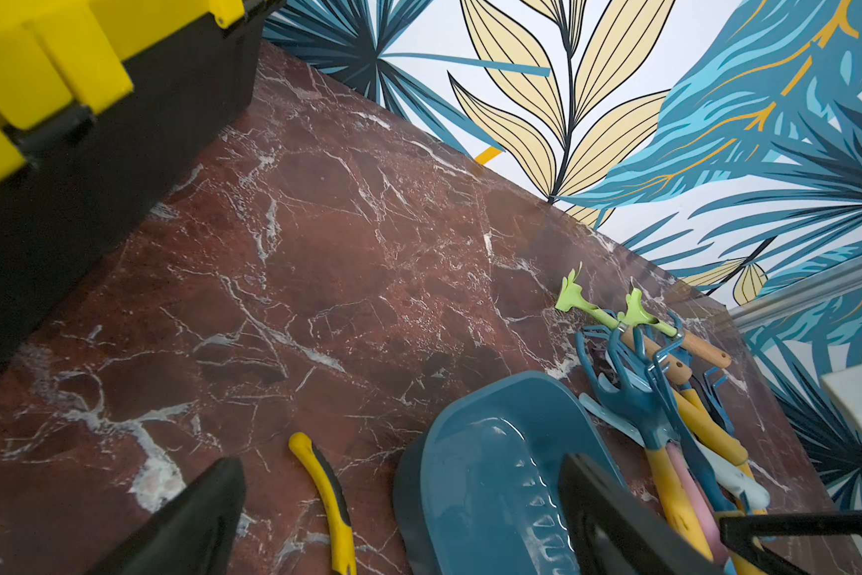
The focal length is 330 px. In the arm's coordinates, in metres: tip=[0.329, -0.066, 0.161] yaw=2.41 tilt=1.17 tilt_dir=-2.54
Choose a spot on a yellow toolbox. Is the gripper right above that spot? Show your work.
Yellow toolbox: pixel (29, 87)
Spot straight below the gripper: (281, 510)
Gap right in the picture ≈ -0.130 m
Gap up in the picture ≈ 0.093 m
Picture right, in the arm's axes = (cos(yaw), sin(yaw)) = (cos(2.41), sin(2.41)) = (-0.744, 0.668)
Picture up, in the arm's axes = (-sin(yaw), cos(yaw)) = (-0.668, -0.744)
Move = gap right * picture right + gap up * picture up = -0.130 * (-0.744, 0.668) + 0.093 * (-0.668, -0.744) = (0.035, -0.156) m
New position = tip + move = (0.329, -0.066) + (0.035, -0.156) = (0.364, -0.222) m
Length of the move = sqrt(0.035^2 + (-0.156)^2) = 0.160 m
Lined up (within 0.02 m)? 0.160 >= 0.02, so no
